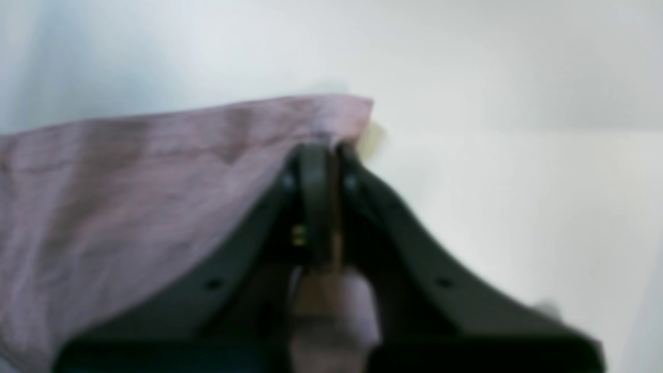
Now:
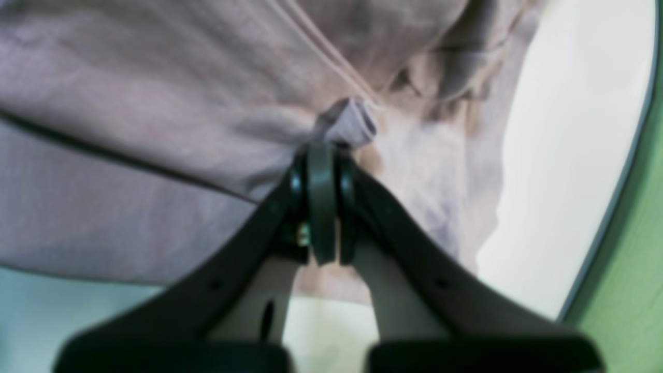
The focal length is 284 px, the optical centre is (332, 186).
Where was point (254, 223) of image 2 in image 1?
on the gripper
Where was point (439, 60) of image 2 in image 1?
out of view
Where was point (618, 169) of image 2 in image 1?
out of view
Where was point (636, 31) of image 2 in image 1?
out of view
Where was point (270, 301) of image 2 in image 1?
on the gripper
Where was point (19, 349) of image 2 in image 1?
out of view
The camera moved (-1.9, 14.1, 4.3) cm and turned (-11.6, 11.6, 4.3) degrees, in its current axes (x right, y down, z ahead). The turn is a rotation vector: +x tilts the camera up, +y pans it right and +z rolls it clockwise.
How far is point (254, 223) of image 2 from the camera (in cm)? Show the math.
Same point in image 1: it moves with the camera, so can't triangulate
Depth ≈ 7.6 cm
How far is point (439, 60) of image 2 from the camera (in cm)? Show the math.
Same point in image 1: out of view, so can't triangulate
Depth ≈ 11.4 cm
